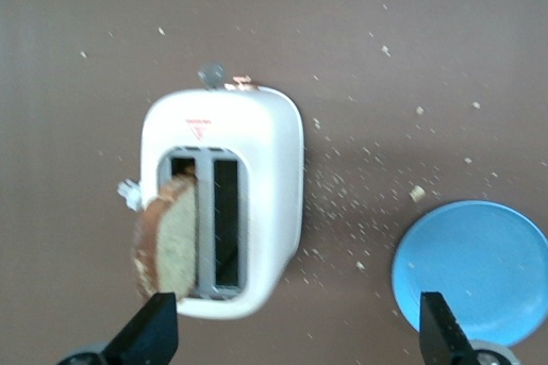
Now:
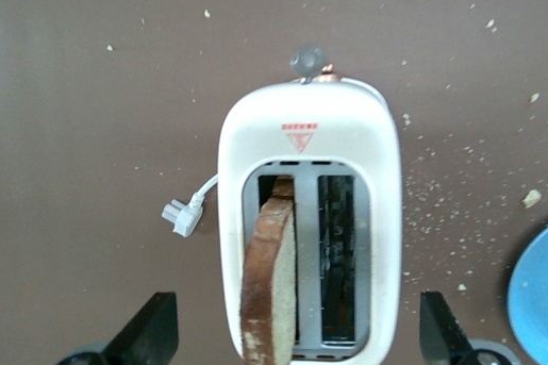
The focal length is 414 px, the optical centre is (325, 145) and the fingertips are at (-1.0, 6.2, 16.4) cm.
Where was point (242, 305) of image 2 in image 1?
[136, 241]
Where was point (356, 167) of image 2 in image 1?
[239, 154]
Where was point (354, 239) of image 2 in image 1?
[238, 208]
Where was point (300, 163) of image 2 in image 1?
[200, 149]
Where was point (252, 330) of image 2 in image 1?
[141, 259]
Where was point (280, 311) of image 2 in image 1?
[171, 253]
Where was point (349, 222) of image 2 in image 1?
[237, 196]
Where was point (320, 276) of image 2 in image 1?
[215, 235]
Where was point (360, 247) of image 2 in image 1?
[242, 214]
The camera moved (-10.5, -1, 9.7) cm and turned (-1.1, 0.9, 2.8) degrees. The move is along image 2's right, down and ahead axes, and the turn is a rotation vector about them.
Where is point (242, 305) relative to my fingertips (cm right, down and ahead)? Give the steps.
In image 1: (136, 241)
Lens distortion: small
With the camera's turn undone = (136, 241) rotated by (1.1, -0.9, -2.8) degrees = (134, 243)
Disparity in x = 134 - 242 = -108 px
Pixels from centre = 134 - 325 = -191 px
Depth = (focal length × move right - pixels from centre × move ahead) / disparity = (414 × (-10.5) - (-191) × 9.7) / (-108) = (-4347 - (-1852.7)) / (-108) = -2494.3 / (-108) = 23.1 cm
Right of the camera = (x - centre x) × depth / focal length = (242 - 325) × 23.1 / 414 = -4.6 cm
Down from the camera = (y - centre y) × depth / focal length = (305 - 145) × 23.1 / 414 = 8.9 cm
From the fingertips = (right, down, depth) - fingertips = (-4.6, 8.9, 23.1) - (-1.0, 6.2, 16.4) = (-3.6, 2.7, 6.7) cm
Between the fingers? no
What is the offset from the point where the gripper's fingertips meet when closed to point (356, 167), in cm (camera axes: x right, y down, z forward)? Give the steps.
In image 1: (239, 154)
Lens distortion: small
With the camera's turn undone = (239, 154) rotated by (1.1, -0.9, -2.8) degrees = (233, 150)
Disparity in x = 233 - 356 = -123 px
Pixels from centre = 233 - 325 = -92 px
Depth = (focal length × move right - pixels from centre × move ahead) / disparity = (414 × (-10.5) - (-92) × 9.7) / (-123) = (-4347 - (-892.4)) / (-123) = -3454.6 / (-123) = 28.1 cm
Right of the camera = (x - centre x) × depth / focal length = (356 - 325) × 28.1 / 414 = 2.1 cm
Down from the camera = (y - centre y) × depth / focal length = (167 - 145) × 28.1 / 414 = 1.5 cm
From the fingertips = (right, down, depth) - fingertips = (2.1, 1.5, 28.1) - (-1.0, 6.2, 16.4) = (3.1, -4.7, 11.7) cm
Between the fingers? no
